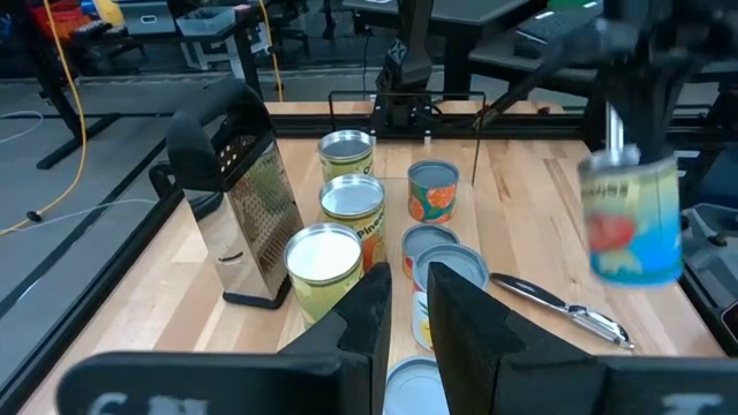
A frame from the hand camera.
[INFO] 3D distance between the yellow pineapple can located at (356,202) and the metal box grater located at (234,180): 4.7 inches
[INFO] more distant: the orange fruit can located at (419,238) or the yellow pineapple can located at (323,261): the orange fruit can
